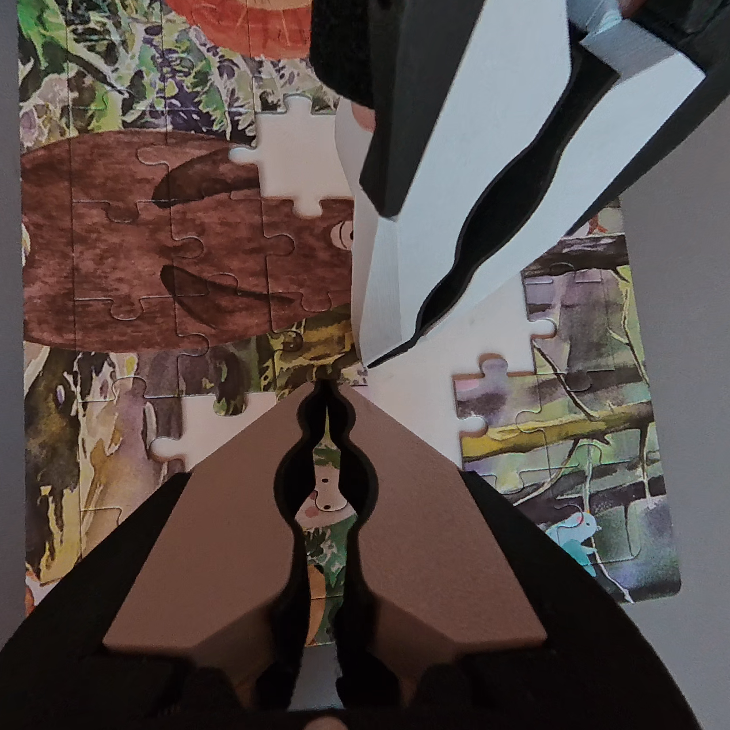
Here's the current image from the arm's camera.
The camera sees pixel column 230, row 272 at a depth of 16.2 cm.
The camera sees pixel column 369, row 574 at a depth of 7.0 cm.
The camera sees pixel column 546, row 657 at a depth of 6.0 cm.
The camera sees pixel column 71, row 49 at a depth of 17.0 cm.
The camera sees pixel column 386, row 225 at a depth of 10.5 cm.
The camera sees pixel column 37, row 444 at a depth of 13.6 cm.
